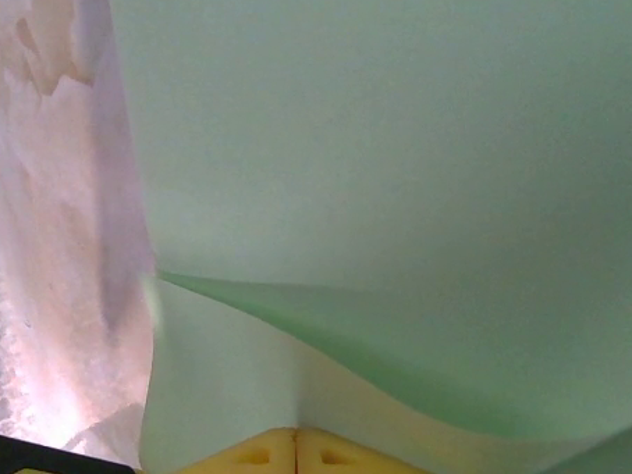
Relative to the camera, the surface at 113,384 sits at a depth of 15.7 centimeters.
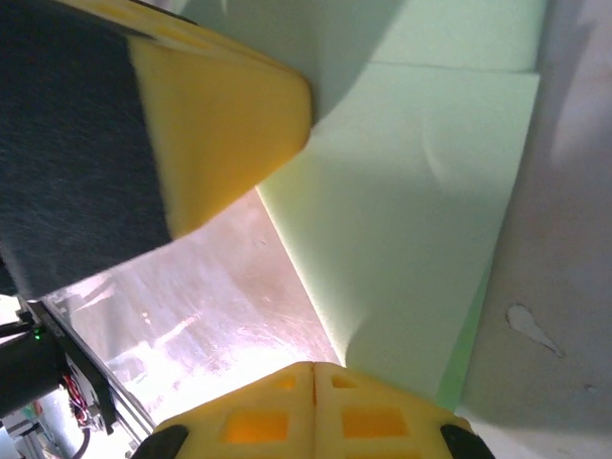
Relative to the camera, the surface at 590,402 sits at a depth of 7.1 centimeters.
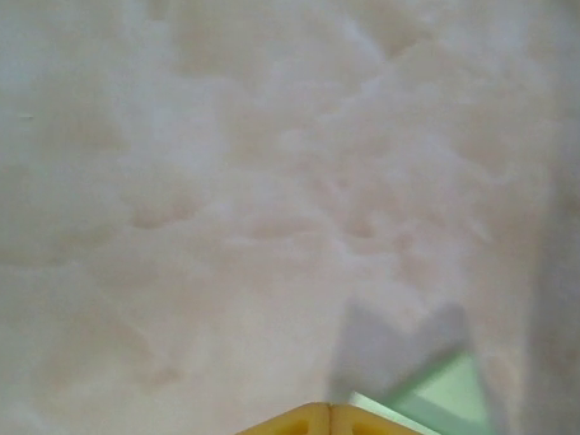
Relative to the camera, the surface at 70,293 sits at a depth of 13.4 centimeters.
